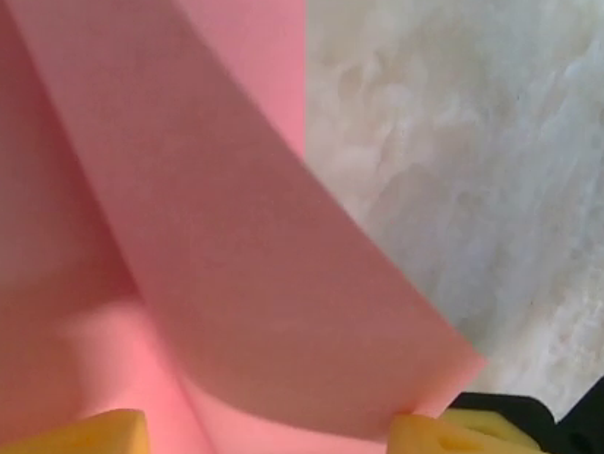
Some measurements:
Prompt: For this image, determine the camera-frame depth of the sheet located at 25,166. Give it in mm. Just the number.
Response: 79

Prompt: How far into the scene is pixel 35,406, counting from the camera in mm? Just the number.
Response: 90

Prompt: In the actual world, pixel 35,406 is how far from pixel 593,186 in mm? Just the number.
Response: 266

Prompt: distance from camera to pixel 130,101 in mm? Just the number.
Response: 83

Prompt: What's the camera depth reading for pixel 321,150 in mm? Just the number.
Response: 126

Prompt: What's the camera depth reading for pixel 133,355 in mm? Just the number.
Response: 102

